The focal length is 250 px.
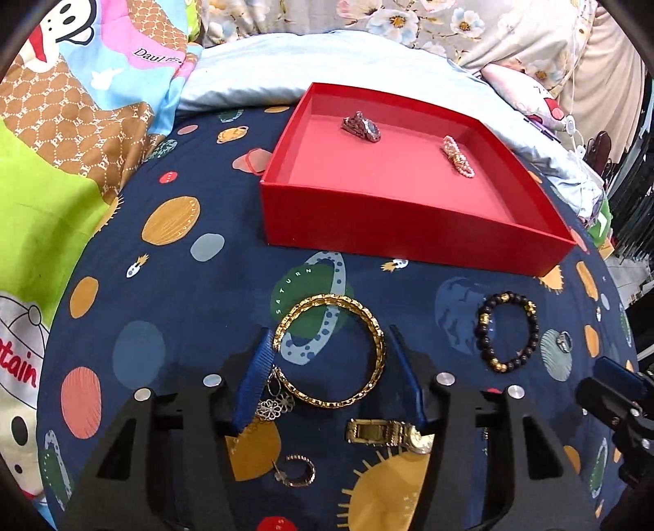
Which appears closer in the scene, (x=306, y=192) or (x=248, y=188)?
(x=306, y=192)

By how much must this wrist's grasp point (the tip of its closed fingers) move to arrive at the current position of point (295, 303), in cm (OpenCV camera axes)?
(-1.7, -1.3, 0.7)

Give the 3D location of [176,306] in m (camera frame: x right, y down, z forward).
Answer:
(-0.089, 0.024, 0.127)

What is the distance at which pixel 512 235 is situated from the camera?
0.427ft

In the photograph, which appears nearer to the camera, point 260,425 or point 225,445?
point 225,445

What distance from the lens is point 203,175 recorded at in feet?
0.661

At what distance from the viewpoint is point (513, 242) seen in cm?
13.5

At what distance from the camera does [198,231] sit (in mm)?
161

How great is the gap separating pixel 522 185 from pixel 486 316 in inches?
6.51

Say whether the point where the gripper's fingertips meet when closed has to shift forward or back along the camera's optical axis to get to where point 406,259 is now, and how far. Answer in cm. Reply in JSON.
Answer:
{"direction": "forward", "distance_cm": 3.0}

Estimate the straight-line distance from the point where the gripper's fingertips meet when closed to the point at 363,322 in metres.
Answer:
0.021

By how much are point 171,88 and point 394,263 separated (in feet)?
1.244

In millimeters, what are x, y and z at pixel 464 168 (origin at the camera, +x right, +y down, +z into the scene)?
(159, -111, 243)

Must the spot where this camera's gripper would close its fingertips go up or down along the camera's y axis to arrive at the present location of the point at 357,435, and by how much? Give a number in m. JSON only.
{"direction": "down", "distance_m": 0.043}

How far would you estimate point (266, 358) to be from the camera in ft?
0.334

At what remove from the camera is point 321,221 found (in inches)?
5.41

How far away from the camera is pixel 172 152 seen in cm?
23.2

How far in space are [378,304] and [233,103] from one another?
0.332 meters

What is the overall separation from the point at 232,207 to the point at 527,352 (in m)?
0.241

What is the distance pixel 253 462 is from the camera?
8.6 cm

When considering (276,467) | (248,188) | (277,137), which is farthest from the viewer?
(277,137)

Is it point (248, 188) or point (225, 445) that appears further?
point (248, 188)

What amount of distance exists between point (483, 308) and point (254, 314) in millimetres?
146

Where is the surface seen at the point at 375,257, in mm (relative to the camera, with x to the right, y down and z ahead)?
(31, -5, 161)

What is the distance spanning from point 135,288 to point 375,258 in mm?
161

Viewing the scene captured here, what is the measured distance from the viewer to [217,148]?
0.761 ft

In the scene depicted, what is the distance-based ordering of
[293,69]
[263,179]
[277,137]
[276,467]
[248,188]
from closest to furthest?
[276,467], [263,179], [248,188], [277,137], [293,69]
